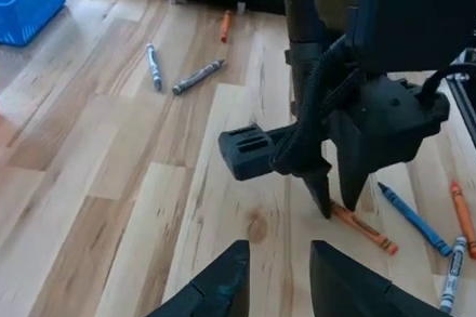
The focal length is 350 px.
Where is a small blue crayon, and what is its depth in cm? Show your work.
Pixel: (411, 215)
Edge pixels: (379, 183), (449, 254)
Span in the image = √((449 − 379)² + (254 − 183)²) = 100 px
Actual span ≈ 9.0 cm
Depth = focal length × actual span ÷ span in the image = 350 × 9.0 ÷ 100 = 31.5 cm
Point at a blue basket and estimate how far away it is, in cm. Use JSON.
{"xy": [7, 22], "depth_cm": 39.4}
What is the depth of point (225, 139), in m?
0.289
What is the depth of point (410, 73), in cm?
49.9
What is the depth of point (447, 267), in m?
0.308
